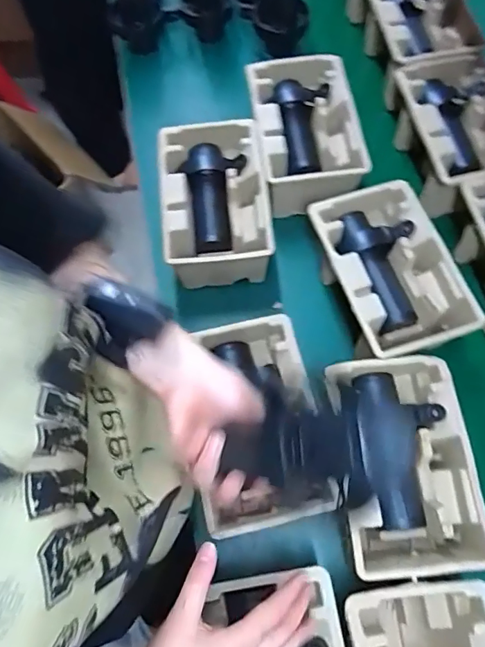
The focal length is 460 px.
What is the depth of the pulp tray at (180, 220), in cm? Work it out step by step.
Edges: (216, 122), (216, 286)
Actual size ~ 23.8 cm
Apparent size = 286 - 122 = 164 px
Depth = focal length * actual size / apparent size = 460 * 23.8 / 164 = 66.8 cm
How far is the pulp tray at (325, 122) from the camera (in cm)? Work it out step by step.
Edges: (274, 59), (305, 213)
Actual size ~ 24.2 cm
Apparent size = sqrt((305 - 274)**2 + (213 - 59)**2) = 157 px
Depth = focal length * actual size / apparent size = 460 * 24.2 / 157 = 70.9 cm
